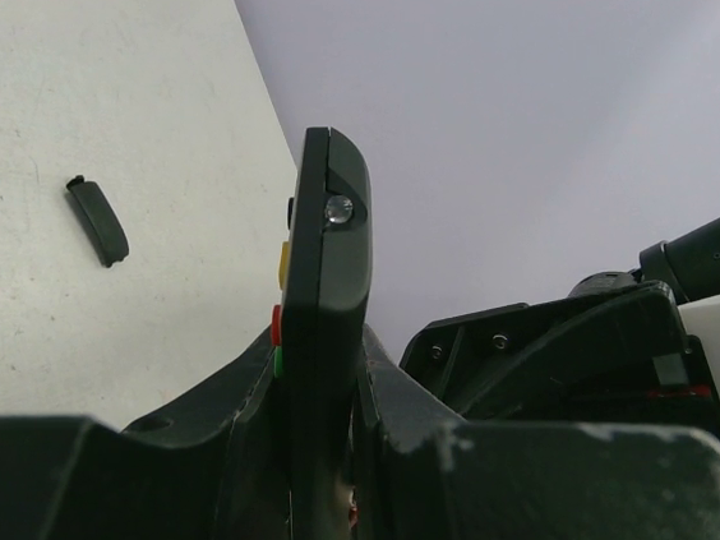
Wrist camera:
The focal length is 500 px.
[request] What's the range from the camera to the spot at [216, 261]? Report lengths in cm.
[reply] 48.2 cm
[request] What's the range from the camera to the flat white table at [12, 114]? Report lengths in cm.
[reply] 30.2 cm
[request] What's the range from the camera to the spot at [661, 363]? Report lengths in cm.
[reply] 18.1 cm
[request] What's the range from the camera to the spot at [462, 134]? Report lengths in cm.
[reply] 82.0 cm
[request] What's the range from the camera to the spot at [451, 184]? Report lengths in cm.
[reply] 82.8 cm
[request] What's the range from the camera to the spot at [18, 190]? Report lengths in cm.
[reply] 28.7 cm
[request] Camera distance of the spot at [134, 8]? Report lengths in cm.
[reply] 50.3 cm
